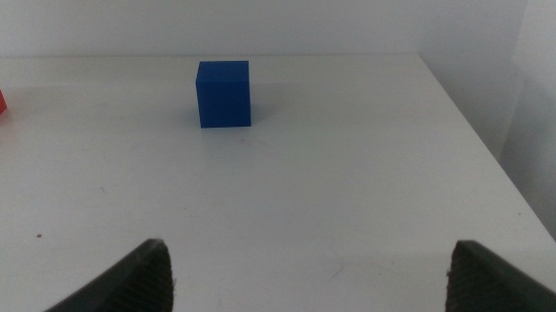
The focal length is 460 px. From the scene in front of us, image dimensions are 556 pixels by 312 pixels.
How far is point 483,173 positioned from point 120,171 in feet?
1.05

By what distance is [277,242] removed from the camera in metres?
0.33

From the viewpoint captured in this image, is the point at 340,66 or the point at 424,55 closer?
the point at 340,66

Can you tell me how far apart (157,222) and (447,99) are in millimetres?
355

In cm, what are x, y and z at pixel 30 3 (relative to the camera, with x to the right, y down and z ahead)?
(-32.1, -19.8, 59.8)

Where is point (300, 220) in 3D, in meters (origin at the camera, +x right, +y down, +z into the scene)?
(0.018, 0.050, 0.353)

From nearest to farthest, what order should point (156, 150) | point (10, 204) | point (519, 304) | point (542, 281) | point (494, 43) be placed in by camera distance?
point (519, 304)
point (542, 281)
point (10, 204)
point (156, 150)
point (494, 43)

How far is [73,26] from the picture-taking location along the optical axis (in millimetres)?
617

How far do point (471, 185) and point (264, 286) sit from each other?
20.3 centimetres

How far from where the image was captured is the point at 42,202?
37.2cm

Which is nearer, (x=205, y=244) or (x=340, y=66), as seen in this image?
(x=205, y=244)

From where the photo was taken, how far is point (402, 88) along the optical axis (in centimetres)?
55.4

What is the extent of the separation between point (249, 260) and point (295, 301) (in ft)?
0.15

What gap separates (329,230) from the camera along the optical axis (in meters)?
0.34

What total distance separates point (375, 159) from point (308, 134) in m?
0.07

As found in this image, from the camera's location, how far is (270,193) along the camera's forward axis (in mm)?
380

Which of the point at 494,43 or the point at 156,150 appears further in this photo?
the point at 494,43

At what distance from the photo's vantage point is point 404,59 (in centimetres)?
63.5

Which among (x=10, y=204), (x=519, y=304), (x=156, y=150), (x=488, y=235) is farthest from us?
(x=156, y=150)

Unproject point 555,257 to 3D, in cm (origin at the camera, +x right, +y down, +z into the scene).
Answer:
(19.2, 7.1, 31.8)

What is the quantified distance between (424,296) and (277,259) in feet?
0.32

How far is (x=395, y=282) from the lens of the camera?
0.30 meters

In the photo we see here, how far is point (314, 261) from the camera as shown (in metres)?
0.32
